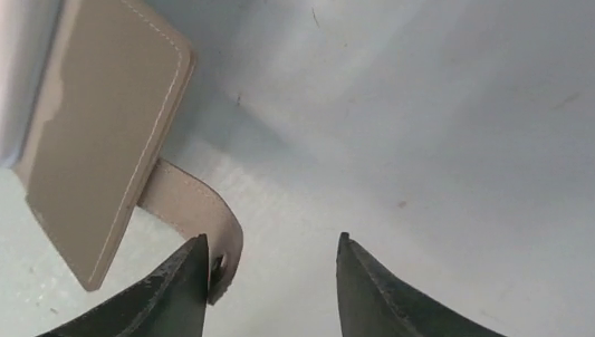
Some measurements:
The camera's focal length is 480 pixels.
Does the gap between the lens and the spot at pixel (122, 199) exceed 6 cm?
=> yes
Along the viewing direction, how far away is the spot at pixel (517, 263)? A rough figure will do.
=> 19 cm
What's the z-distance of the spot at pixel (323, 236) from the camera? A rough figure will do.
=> 20 cm
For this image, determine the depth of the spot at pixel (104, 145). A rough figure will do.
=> 16 cm
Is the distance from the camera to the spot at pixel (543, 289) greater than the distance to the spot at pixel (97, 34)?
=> yes
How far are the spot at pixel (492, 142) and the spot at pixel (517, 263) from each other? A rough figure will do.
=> 5 cm
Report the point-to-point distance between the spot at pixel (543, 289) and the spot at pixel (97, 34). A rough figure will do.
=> 19 cm
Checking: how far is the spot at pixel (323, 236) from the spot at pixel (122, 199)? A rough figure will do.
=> 8 cm
